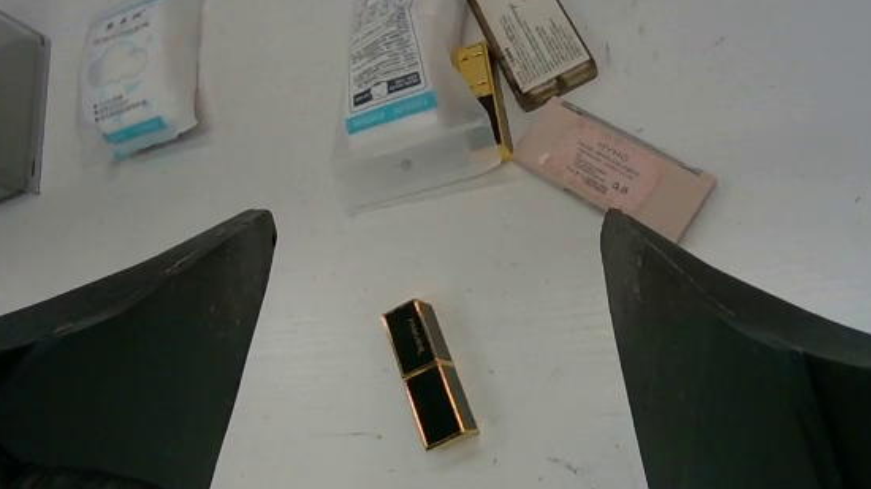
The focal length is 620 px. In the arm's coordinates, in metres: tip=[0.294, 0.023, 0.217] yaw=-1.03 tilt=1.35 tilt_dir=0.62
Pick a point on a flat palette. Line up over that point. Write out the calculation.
Flat palette: pixel (613, 170)
Spot straight below the gripper: (583, 347)
Error right in the image ≈ 0.025 m
Error up in the image ≈ 0.091 m
Image right, in the arm's axes = (cos(yaw), sin(yaw)) = (cos(-1.03), sin(-1.03)) = (0.515, -0.857)
Image up, in the arm's axes = (-sin(yaw), cos(yaw)) = (0.857, 0.515)
Move = error right · image right + error up · image up = 0.025 · (0.515, -0.857) + 0.091 · (0.857, 0.515) = (0.091, 0.025) m
Goal = tip + move = (0.294, 0.023) + (0.091, 0.025) = (0.385, 0.048) m
Length of the move = √(0.091² + 0.025²) = 0.094 m
Lined up before the move (within 0.02 m)? 0.094 ≥ 0.02, so no
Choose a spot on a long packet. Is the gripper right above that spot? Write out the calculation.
Long packet: pixel (401, 72)
Spot straight below the gripper: (583, 347)
Error right in the image ≈ -0.086 m
Error up in the image ≈ 0.153 m
Image right, in the arm's axes = (cos(yaw), sin(yaw)) = (cos(-1.03), sin(-1.03)) = (0.515, -0.857)
Image up, in the arm's axes = (-sin(yaw), cos(yaw)) = (0.857, 0.515)
Move = error right · image right + error up · image up = -0.086 · (0.515, -0.857) + 0.153 · (0.857, 0.515) = (0.087, 0.152) m
Goal = tip + move = (0.294, 0.023) + (0.087, 0.152) = (0.381, 0.175) m
Length of the move = √(0.087² + 0.152²) = 0.175 m
Lined up (within 0.02 m)? 0.175 ≥ 0.02, so no
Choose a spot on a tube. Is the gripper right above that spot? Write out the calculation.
Tube: pixel (428, 374)
Spot straight below the gripper: (583, 347)
Error right in the image ≈ -0.078 m
Error up in the image ≈ -0.013 m
Image right, in the arm's axes = (cos(yaw), sin(yaw)) = (cos(-1.03), sin(-1.03)) = (0.515, -0.857)
Image up, in the arm's axes = (-sin(yaw), cos(yaw)) = (0.857, 0.515)
Move = error right · image right + error up · image up = -0.078 · (0.515, -0.857) + (-0.013) · (0.857, 0.515) = (-0.051, 0.060) m
Goal = tip + move = (0.294, 0.023) + (-0.051, 0.060) = (0.243, 0.083) m
Length of the move = √((-0.051)² + 0.060²) = 0.079 m
Lined up (within 0.02 m)? 0.079 ≥ 0.02, so no
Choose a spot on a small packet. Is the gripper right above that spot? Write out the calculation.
Small packet: pixel (143, 60)
Spot straight below the gripper: (583, 347)
Error right in the image ≈ -0.304 m
Error up in the image ≈ 0.213 m
Image right, in the arm's axes = (cos(yaw), sin(yaw)) = (cos(-1.03), sin(-1.03)) = (0.515, -0.857)
Image up, in the arm's axes = (-sin(yaw), cos(yaw)) = (0.857, 0.515)
Move = error right · image right + error up · image up = -0.304 · (0.515, -0.857) + 0.213 · (0.857, 0.515) = (0.026, 0.370) m
Goal = tip + move = (0.294, 0.023) + (0.026, 0.370) = (0.320, 0.393) m
Length of the move = √(0.026² + 0.370²) = 0.371 m
Lined up (within 0.02 m)? 0.371 ≥ 0.02, so no
